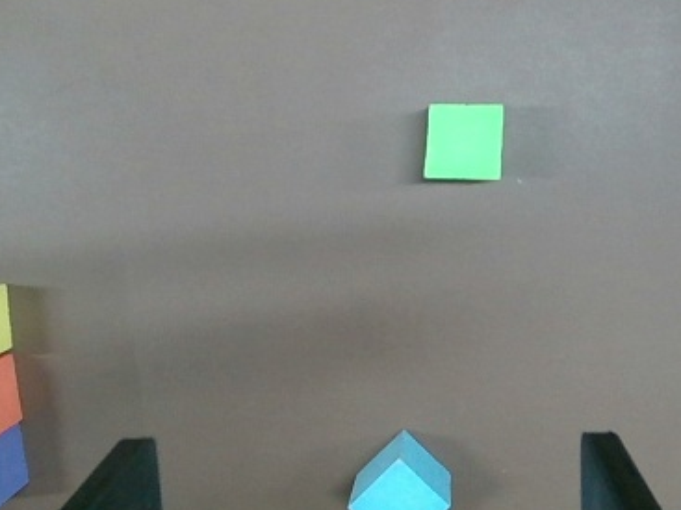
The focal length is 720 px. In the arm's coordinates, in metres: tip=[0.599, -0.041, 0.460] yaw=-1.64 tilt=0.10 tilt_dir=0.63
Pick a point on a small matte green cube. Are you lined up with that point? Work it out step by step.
Small matte green cube: at (462, 151)
Where the gripper would land: (435, 228)
Error right in the image ≈ 0.023 m
Error up in the image ≈ 0.067 m
Image right, in the arm's axes = (cos(yaw), sin(yaw)) = (cos(-1.64), sin(-1.64)) = (-0.069, -0.998)
Image up, in the arm's axes = (-sin(yaw), cos(yaw)) = (0.998, -0.069)
Move = error right × image right + error up × image up = 0.023 × (-0.069, -0.998) + 0.067 × (0.998, -0.069) = (0.065, -0.028) m
Goal = tip + move = (0.599, -0.041) + (0.065, -0.028) = (0.664, -0.069) m
Length of the move = √(0.065² + (-0.028)²) = 0.071 m
Lined up (within 0.02 m)? 0.071 ≥ 0.02, so no
